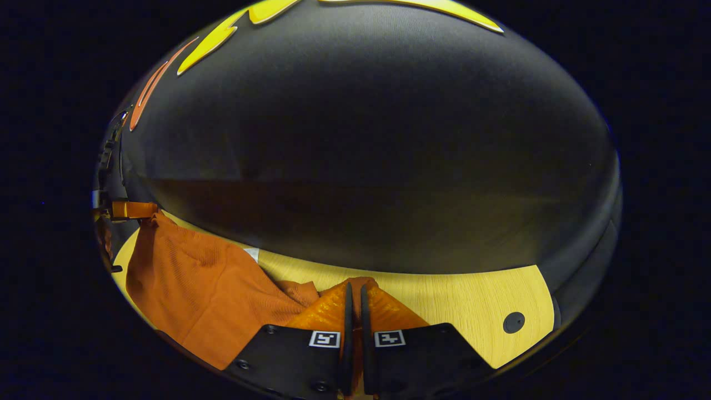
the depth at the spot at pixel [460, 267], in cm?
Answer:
23.2 centimeters
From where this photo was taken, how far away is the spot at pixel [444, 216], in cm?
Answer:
15.3 centimeters
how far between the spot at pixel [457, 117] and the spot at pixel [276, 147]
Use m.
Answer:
0.127 meters
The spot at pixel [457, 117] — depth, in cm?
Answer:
8.7 centimeters
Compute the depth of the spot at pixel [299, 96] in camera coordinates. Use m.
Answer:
0.089 meters
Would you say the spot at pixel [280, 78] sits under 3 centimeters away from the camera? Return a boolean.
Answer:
False
